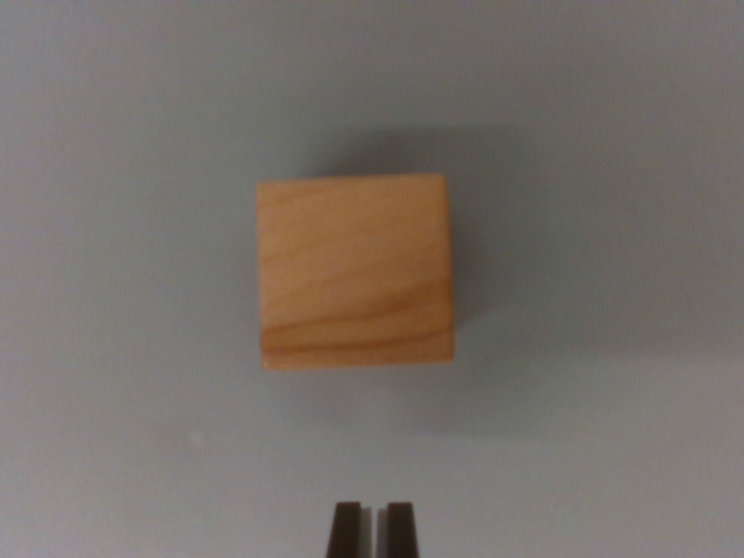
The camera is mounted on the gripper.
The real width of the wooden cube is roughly 1.7in.
